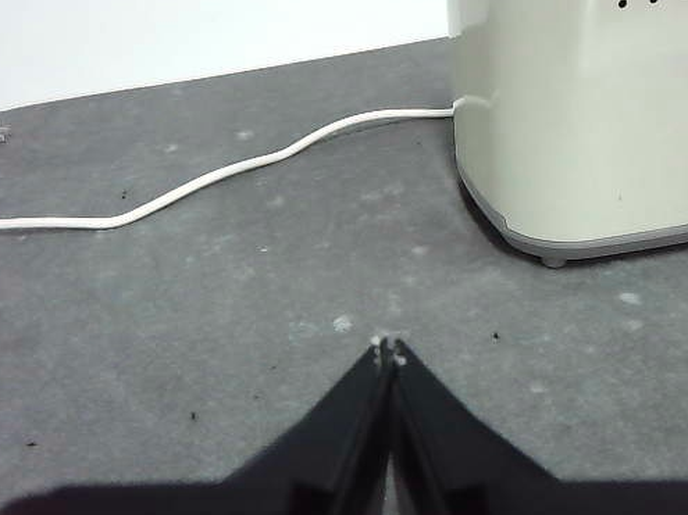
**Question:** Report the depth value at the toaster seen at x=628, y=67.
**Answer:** About 262 millimetres from the camera.

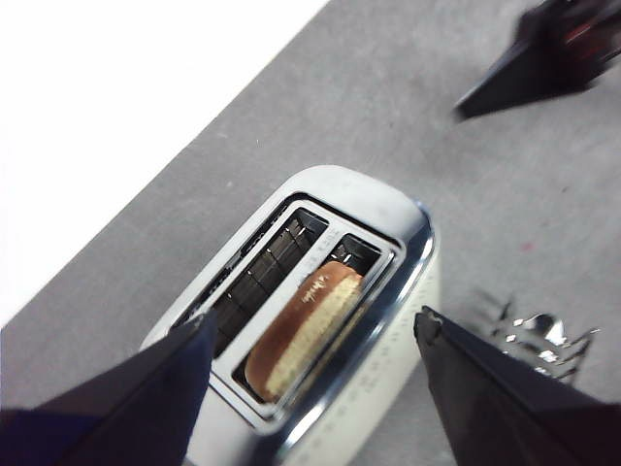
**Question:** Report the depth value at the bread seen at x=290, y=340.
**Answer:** About 314 millimetres from the camera.

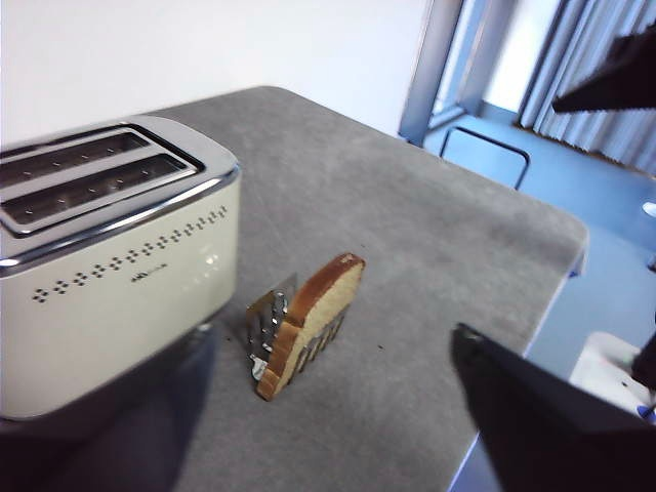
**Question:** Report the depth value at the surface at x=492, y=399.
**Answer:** About 111 millimetres from the camera.

